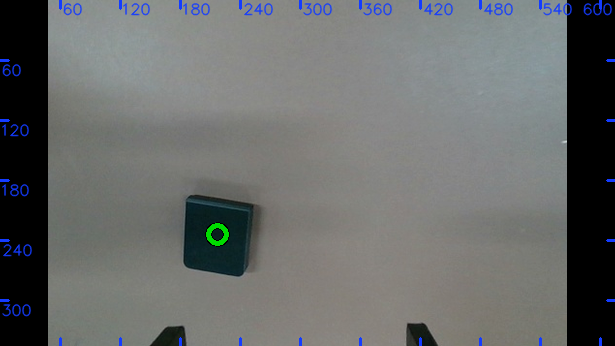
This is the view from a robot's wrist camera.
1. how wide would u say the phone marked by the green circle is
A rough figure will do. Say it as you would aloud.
seven centimetres
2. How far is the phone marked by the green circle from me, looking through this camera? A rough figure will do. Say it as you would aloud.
forty-one centimetres
